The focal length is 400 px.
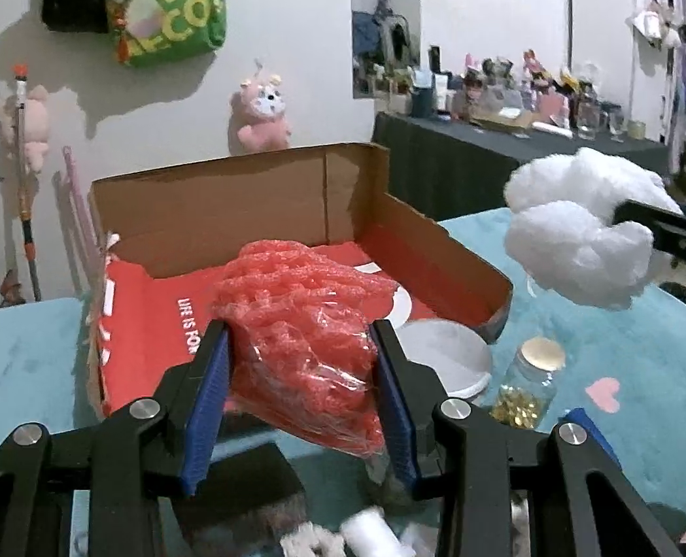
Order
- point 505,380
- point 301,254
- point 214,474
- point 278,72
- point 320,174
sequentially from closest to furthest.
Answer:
1. point 301,254
2. point 214,474
3. point 505,380
4. point 320,174
5. point 278,72

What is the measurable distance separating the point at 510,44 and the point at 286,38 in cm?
106.6

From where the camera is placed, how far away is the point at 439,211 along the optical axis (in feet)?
3.888

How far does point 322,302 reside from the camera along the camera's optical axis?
0.116m

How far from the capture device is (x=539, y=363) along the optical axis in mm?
251

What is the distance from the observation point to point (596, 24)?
1.439 m

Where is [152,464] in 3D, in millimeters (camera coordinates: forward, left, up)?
(64, 34, -36)

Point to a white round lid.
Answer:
[445, 354]

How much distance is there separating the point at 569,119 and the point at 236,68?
1.287m

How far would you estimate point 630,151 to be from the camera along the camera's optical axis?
112.6 centimetres

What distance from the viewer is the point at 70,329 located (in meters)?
0.369

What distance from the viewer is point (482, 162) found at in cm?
96.6

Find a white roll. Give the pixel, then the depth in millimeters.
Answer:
(377,537), 205 millimeters

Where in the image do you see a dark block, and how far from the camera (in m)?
(249, 498), 0.182 m

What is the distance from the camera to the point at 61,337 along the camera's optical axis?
14.06 inches

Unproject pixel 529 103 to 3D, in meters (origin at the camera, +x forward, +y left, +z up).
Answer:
(1.285, -0.712, 0.618)

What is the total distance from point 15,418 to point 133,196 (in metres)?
0.273

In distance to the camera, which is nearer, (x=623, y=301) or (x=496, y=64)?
(x=623, y=301)

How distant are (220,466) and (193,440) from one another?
146mm

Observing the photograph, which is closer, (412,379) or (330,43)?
(412,379)
